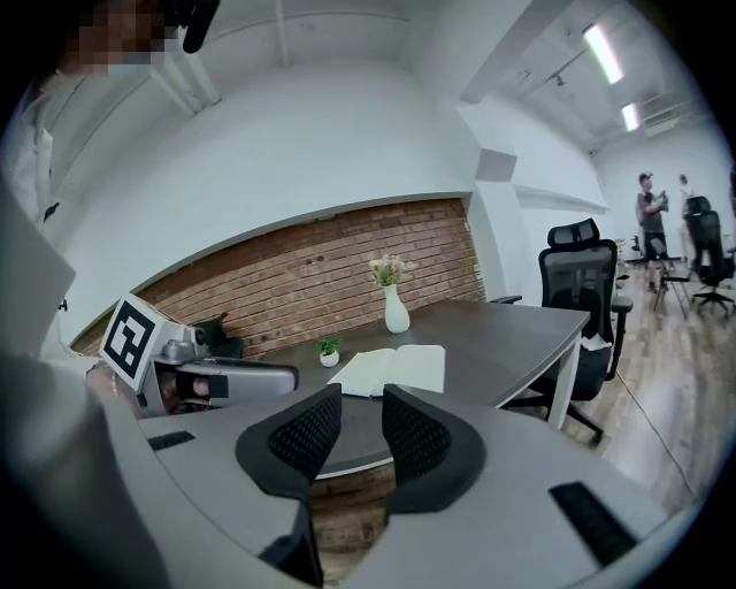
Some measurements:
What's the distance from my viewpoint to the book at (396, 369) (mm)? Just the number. 404
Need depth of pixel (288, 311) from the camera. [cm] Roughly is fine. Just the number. 93
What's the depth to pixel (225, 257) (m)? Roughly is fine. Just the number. 0.86
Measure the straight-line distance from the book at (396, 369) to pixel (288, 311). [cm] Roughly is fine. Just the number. 74
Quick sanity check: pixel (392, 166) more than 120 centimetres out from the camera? no
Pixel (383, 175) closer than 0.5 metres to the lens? no
